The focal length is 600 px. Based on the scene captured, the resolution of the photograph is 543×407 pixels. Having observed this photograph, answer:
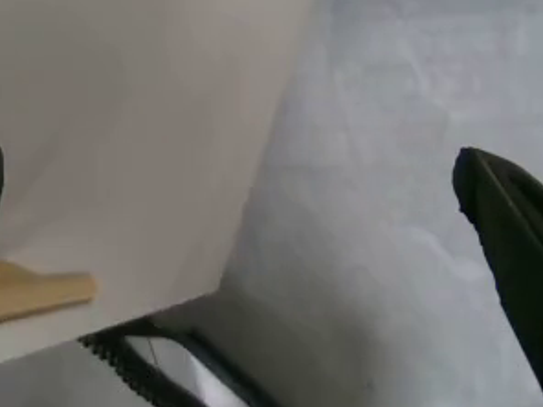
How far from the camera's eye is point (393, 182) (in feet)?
2.370

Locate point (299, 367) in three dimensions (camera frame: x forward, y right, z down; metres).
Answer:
(0.716, 0.030, 0.189)

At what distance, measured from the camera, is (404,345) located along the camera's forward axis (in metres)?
0.707

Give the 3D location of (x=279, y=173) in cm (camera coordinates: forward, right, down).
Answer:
(73.3, 0.8, -3.8)

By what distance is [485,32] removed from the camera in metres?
0.742

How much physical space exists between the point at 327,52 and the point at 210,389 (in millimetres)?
435

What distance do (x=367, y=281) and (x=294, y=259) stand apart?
0.284 ft

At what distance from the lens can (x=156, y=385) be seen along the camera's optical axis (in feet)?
1.626

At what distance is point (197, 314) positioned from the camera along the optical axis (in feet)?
2.411

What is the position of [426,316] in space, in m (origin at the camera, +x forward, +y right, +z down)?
(0.709, 0.170, 0.125)

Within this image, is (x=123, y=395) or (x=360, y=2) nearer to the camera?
(x=123, y=395)

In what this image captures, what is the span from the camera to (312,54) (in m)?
0.748

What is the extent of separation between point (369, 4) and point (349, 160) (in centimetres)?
19.7

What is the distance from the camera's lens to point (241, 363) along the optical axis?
722mm

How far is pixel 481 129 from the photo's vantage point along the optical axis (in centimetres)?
72.7

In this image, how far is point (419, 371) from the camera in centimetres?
70.5

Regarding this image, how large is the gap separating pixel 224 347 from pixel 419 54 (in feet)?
1.385

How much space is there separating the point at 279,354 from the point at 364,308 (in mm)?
111

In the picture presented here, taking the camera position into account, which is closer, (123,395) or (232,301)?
(123,395)

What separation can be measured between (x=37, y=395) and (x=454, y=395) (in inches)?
17.56
